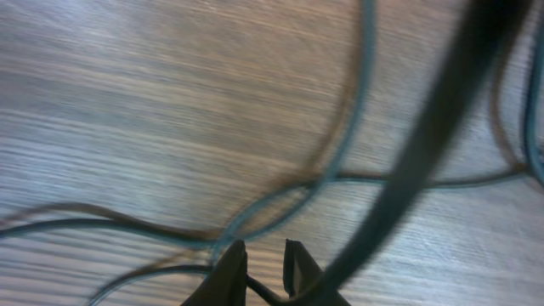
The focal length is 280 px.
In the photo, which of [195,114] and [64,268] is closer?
[195,114]

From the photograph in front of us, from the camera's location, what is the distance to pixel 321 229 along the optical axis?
125mm

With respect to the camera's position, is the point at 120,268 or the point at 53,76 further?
the point at 120,268

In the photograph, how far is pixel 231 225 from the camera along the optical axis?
12.4 centimetres

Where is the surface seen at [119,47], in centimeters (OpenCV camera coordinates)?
(-5.4, -3.8, 9.8)

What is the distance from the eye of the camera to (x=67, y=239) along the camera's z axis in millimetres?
128

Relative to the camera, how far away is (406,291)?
0.451 ft

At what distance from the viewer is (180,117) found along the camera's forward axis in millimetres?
107

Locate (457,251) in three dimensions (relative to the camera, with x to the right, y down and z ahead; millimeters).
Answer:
(89, 47, 128)

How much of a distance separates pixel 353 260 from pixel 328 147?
0.058m

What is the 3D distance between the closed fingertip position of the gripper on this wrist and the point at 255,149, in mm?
40

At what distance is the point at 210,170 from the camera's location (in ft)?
0.376

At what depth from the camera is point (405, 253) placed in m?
0.129

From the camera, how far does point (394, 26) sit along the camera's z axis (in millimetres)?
95

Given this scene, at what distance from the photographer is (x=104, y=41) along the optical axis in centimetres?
9.7

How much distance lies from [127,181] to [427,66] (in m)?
0.127

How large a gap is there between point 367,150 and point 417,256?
62mm

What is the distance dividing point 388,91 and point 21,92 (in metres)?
0.139

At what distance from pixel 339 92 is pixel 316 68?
0.49 inches

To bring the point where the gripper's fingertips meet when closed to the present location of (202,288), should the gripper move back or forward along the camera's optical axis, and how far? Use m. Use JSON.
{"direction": "back", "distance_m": 0.034}

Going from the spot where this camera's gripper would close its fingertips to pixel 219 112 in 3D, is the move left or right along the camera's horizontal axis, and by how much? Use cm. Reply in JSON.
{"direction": "left", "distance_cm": 1.9}

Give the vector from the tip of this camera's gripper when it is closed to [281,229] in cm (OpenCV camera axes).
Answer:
(0.6, 0.0, 3.0)

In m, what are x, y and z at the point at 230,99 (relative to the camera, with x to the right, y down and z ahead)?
(-0.015, -0.020, 0.104)

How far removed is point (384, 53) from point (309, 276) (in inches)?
3.11
